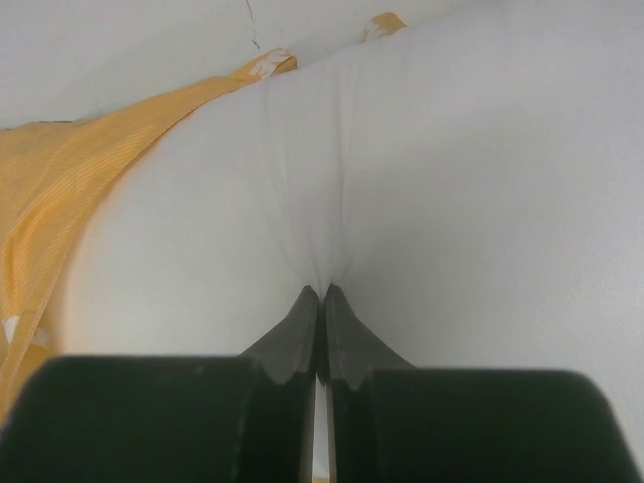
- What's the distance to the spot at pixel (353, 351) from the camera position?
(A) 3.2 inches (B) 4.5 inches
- (A)
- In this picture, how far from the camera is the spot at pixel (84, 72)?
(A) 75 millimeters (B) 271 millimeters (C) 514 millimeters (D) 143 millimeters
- (C)
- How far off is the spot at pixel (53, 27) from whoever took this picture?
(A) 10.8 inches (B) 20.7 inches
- (B)
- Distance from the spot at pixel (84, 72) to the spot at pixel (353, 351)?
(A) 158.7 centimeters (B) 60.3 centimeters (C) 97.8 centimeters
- (B)
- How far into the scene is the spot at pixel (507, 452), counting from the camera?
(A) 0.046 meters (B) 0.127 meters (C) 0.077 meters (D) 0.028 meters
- (D)
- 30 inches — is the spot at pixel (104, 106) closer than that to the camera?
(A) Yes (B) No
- (A)
